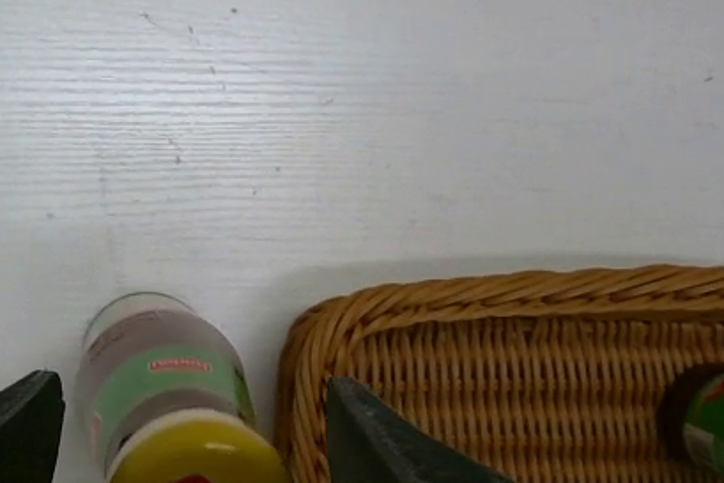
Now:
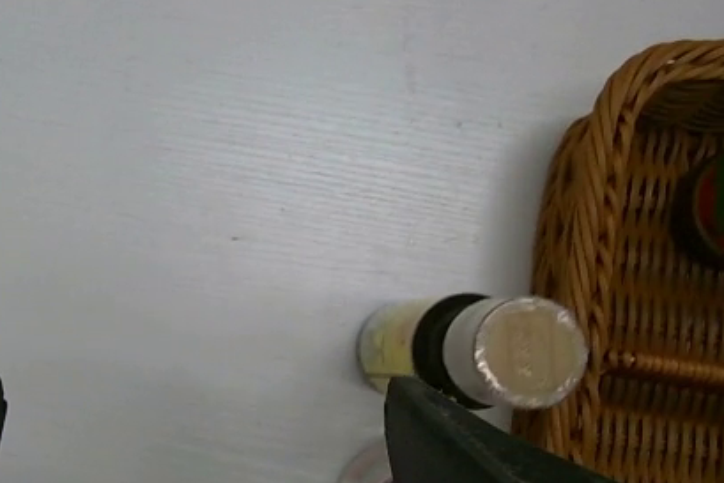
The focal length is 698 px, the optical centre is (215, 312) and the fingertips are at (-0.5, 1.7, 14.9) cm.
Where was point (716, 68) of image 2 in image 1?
[421, 311]
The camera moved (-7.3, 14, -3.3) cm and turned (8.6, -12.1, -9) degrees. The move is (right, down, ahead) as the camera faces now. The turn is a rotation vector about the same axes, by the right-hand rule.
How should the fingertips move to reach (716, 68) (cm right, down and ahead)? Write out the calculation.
Match in image 1: (421, 311)
Lens distortion: small
Corrected for the turn = (421, 311) rotated by (-8.6, 12.1, 9) degrees = (588, 470)
Parallax in y = 470 - 68 = 402 px
Pixels from centre = 470 - 312 = 158 px
Depth = (focal length × move down - pixels from centre × move ahead) / parallax = (698 × 14 - 158 × (-3.3)) / 402 = (9772 - (-521.4)) / 402 = 10293.4 / 402 = 25.6 cm
Right of the camera ≈ 18.7 cm
Down from the camera ≈ -9.1 cm
Offset = (right, down, depth) - fingertips = (18.7, -9.1, 25.6) - (-0.5, 1.7, 14.9) = (19.2, -10.8, 10.7) cm
If I closed now, would that point be between the fingertips? no
